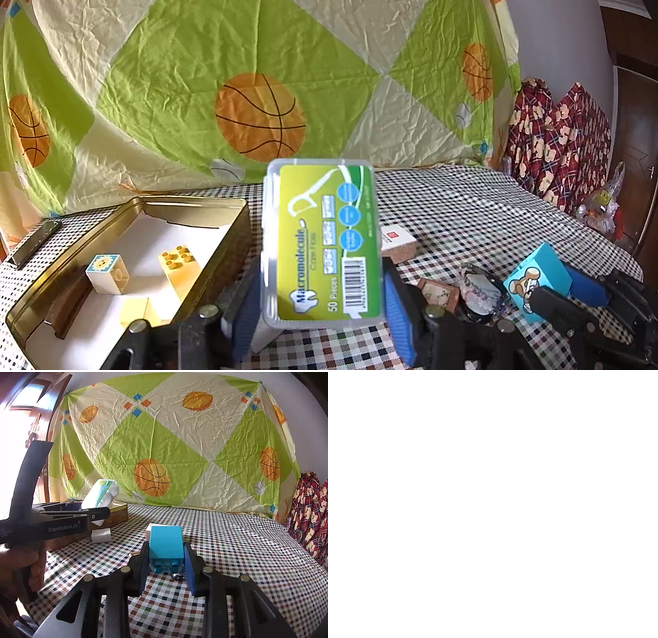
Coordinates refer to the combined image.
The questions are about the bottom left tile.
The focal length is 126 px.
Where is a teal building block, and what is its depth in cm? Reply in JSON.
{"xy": [166, 544], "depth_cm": 11.2}
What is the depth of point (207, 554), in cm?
24.3
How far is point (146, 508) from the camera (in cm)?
51.5
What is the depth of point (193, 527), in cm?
36.7
